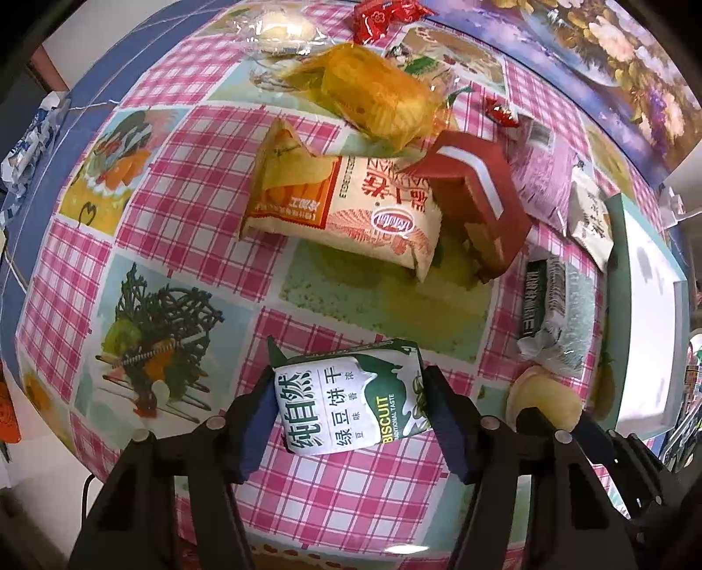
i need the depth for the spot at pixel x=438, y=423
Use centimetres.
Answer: 8.9
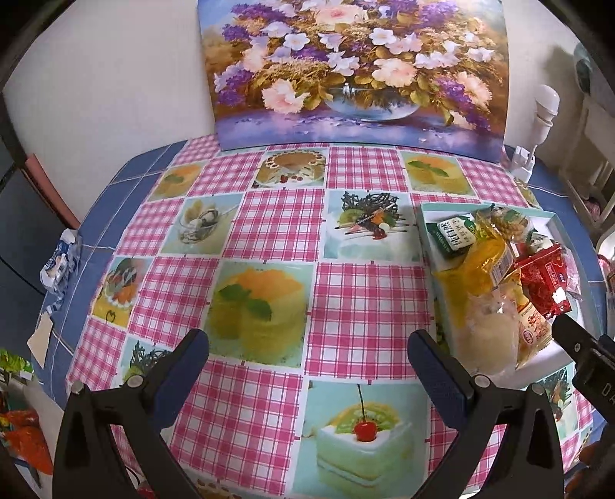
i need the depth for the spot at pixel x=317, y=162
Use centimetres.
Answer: 36.6
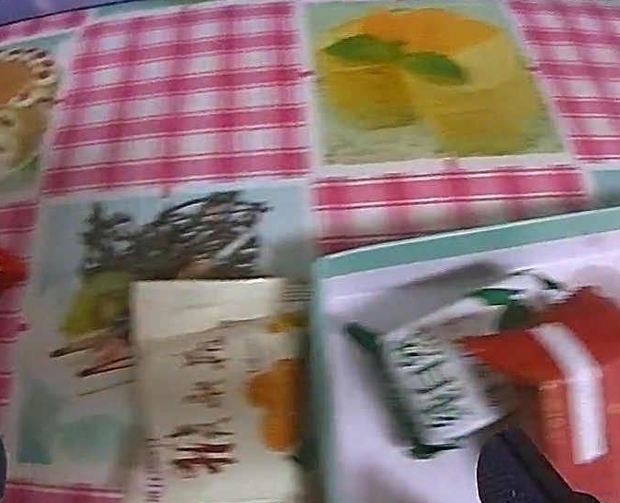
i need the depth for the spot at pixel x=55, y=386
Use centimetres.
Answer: 19.7
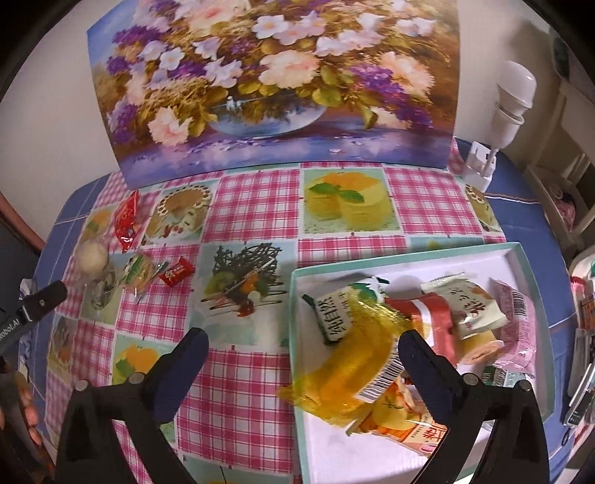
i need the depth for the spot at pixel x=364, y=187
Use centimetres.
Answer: 28.2
